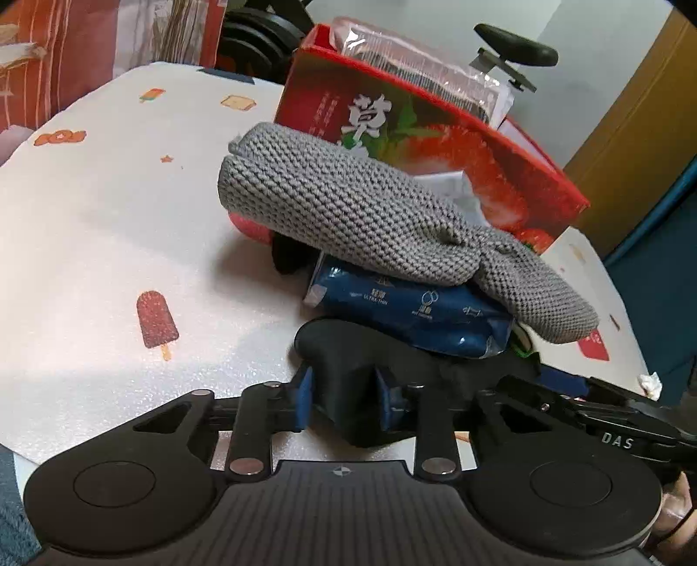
Question: How far is the point at (509, 36) from me, looking through this camera?
Answer: 56.8 cm

Question: Find which of the strawberry box @ (436, 144) and the bench @ (109, 227) lies farther from the camera.
Answer: the strawberry box

Question: How far is the strawberry box @ (436, 144) located from the grey knitted cloth @ (370, 218)?
Answer: 11.9 cm

Question: hey which is further back, the blue packet @ (414, 309) or the grey knitted cloth @ (370, 218)
Answer: the blue packet

Question: What's the z-distance of the black eye mask @ (349, 370) from the camera?
Answer: 15.1 cm

